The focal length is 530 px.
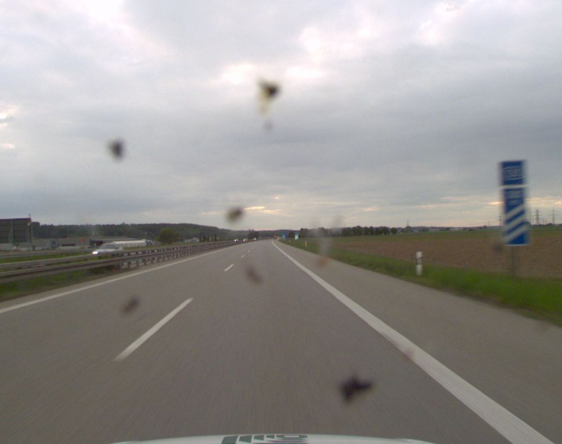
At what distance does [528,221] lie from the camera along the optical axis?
13.8m

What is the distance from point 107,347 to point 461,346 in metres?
4.96

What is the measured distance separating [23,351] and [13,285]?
34.5 feet

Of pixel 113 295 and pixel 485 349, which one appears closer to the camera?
pixel 485 349

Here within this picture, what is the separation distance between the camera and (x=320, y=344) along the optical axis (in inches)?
294

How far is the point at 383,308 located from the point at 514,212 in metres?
3.82

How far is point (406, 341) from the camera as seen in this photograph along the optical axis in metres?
7.69

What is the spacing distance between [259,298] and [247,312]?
2.58m

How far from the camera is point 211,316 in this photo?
33.7ft

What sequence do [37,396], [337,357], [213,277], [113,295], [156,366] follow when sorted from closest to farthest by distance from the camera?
[37,396] < [156,366] < [337,357] < [113,295] < [213,277]

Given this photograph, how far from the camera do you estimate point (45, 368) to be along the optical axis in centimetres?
598

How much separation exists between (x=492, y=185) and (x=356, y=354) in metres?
8.91

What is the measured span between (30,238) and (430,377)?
5380cm

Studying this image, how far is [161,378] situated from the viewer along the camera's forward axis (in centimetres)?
565

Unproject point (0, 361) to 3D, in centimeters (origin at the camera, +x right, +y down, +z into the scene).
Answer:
(-353, 173, 638)

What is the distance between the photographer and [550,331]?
8.47 metres

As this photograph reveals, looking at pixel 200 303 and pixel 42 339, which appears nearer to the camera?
pixel 42 339

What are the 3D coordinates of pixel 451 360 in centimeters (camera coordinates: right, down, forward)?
(206, 167, 649)

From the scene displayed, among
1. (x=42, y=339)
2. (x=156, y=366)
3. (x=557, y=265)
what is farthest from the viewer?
(x=557, y=265)

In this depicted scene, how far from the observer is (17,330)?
8.74 metres

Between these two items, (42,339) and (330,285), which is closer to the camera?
(42,339)

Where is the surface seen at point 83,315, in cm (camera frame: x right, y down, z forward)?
(-402, 187, 1039)

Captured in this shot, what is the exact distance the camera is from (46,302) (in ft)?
41.3
